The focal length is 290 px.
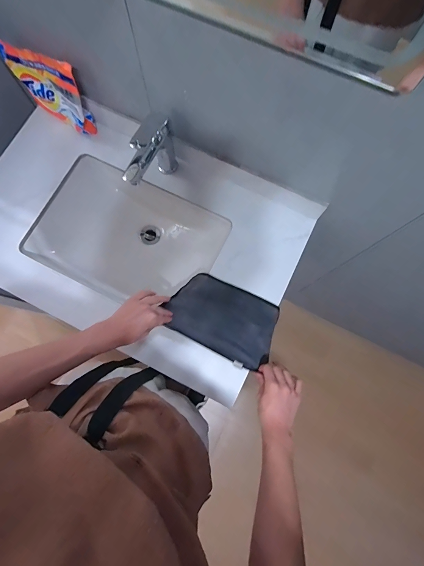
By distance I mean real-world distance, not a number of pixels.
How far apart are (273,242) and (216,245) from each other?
144mm

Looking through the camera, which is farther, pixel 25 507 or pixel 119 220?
pixel 119 220

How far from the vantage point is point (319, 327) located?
1.528 meters

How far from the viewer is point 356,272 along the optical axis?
1.221 m

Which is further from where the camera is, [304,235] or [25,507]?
[304,235]

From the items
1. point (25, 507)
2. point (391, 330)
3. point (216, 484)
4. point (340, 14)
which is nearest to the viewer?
point (25, 507)

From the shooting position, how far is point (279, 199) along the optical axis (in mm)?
655

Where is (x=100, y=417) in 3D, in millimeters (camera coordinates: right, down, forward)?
(-166, 200, 428)

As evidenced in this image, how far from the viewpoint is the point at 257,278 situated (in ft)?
2.166

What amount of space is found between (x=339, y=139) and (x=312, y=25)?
0.460 metres

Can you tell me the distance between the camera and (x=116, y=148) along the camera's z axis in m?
0.776

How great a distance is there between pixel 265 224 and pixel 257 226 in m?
0.019

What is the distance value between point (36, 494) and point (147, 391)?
0.257 metres

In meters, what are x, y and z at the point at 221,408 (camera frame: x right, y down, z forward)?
(0.045, 0.615, 1.417)

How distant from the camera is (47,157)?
0.732 m

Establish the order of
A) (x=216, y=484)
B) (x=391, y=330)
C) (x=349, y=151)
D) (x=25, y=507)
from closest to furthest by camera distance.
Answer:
(x=25, y=507), (x=349, y=151), (x=216, y=484), (x=391, y=330)

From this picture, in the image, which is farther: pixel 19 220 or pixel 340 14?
pixel 340 14

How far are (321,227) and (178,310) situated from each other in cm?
39.0

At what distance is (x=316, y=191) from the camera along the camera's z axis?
654 millimetres

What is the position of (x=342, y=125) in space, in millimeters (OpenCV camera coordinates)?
(246, -296, 555)

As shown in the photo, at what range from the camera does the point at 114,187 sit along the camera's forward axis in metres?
0.789

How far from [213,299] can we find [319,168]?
0.359m

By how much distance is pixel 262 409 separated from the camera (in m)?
0.564
